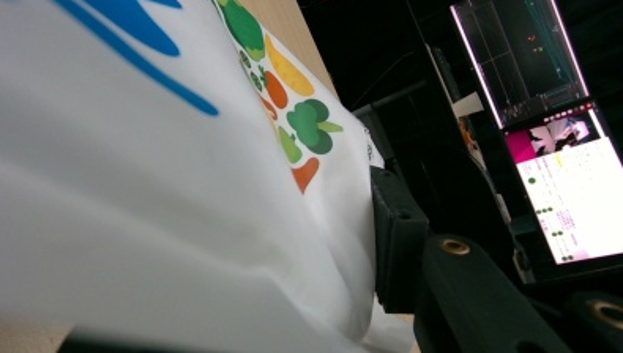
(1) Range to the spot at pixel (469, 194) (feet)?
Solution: ~4.0 ft.
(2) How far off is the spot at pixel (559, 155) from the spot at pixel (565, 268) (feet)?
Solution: ~2.6 ft.
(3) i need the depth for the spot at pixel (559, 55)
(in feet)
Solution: ~6.7 ft.
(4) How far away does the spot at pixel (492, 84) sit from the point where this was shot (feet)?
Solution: ~7.2 ft.
